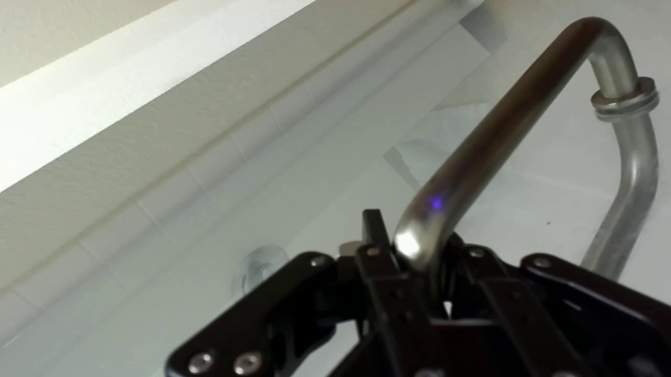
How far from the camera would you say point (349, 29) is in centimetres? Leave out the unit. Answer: 94.9
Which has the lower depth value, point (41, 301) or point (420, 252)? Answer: point (420, 252)
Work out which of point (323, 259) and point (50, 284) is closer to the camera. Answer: point (323, 259)
